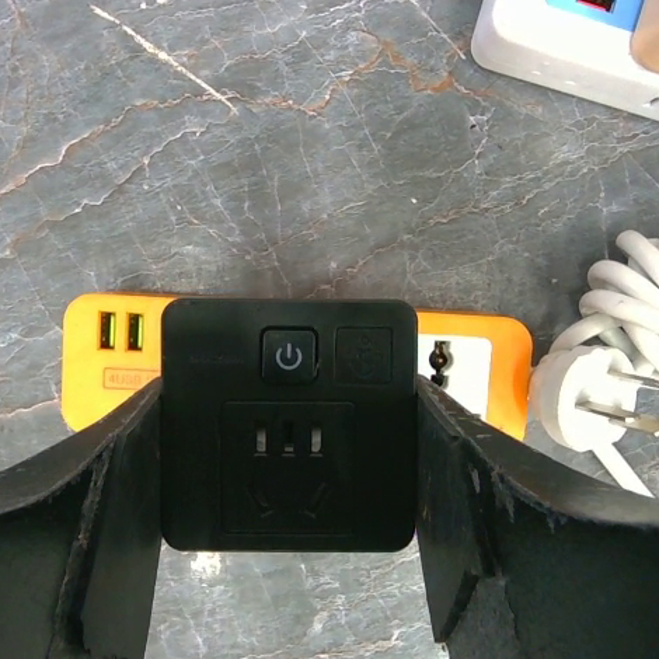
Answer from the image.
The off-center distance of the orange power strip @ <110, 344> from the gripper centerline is 6 cm left.
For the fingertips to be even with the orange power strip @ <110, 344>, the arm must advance 3 cm.
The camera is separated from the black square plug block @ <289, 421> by 13 cm.
